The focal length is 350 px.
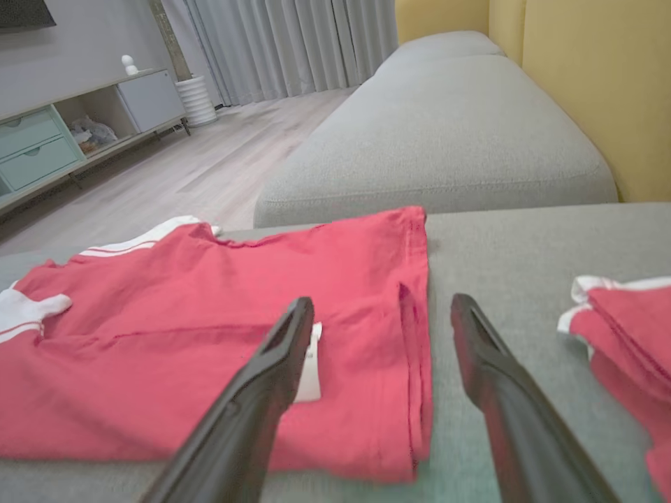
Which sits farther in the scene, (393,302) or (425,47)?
(425,47)

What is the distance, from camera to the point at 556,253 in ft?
0.769

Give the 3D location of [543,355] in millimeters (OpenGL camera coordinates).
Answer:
(108, -54, -164)

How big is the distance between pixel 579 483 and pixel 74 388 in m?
0.251

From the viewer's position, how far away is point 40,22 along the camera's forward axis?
86.59 inches

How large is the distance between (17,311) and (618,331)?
40.8cm

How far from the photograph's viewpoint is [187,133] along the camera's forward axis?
9.740 feet

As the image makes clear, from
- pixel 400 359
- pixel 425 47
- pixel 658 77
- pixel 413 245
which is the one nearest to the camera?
pixel 400 359

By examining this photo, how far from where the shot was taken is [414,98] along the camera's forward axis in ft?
2.530

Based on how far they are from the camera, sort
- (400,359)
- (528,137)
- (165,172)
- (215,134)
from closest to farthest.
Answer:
(400,359) → (528,137) → (165,172) → (215,134)

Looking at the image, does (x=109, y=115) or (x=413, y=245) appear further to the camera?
(x=109, y=115)

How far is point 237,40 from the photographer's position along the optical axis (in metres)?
3.452

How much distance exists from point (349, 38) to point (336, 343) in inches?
139.83

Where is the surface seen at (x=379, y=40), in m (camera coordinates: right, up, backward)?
(0.388, 1.841, -3.112)

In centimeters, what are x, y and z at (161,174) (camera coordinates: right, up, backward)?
(-100.0, 44.1, -215.1)

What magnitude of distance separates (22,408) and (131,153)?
3083 mm

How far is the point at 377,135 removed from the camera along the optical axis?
0.610 m

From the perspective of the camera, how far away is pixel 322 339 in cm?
19.9

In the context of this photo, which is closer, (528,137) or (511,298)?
(511,298)

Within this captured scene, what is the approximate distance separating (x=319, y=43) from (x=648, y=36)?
334.0 cm

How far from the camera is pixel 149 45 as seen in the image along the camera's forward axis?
9.692ft

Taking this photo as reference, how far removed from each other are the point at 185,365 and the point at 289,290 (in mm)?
81

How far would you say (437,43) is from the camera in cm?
173.4
